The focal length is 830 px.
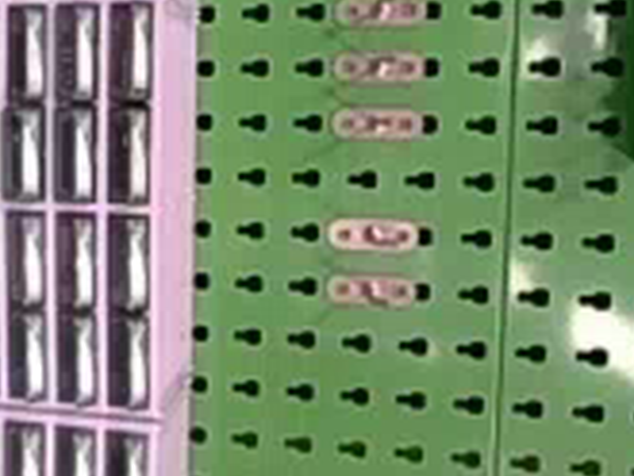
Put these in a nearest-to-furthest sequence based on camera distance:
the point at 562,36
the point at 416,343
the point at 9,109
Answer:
the point at 9,109
the point at 562,36
the point at 416,343

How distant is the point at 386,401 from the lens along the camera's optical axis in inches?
31.04

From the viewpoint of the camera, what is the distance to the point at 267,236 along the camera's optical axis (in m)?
0.777

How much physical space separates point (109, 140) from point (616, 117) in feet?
1.414

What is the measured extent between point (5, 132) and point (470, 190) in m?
0.404

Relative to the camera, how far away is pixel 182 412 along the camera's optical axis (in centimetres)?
75.0

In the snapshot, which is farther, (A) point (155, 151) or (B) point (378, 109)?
(B) point (378, 109)

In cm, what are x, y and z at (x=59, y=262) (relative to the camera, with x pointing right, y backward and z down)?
(-20.1, -62.8, 2.0)

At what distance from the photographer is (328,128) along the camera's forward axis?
766mm

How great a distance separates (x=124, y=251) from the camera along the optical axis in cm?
63.0

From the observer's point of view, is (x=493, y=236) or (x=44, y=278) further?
(x=493, y=236)

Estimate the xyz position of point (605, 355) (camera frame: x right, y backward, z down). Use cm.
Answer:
(24.7, -79.7, 10.3)

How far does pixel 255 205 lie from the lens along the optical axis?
775mm

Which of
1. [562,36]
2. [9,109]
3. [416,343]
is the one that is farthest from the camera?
[416,343]

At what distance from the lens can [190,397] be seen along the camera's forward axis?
794 millimetres

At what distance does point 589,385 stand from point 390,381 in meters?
0.168

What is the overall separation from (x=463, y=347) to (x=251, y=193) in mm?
237

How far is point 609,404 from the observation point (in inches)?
30.78

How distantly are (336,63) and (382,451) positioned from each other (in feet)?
1.170

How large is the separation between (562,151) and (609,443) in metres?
0.257

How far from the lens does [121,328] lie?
63.3 cm

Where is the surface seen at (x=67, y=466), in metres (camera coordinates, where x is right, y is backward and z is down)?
(-0.200, -0.647, 0.184)

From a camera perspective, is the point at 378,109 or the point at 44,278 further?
the point at 378,109
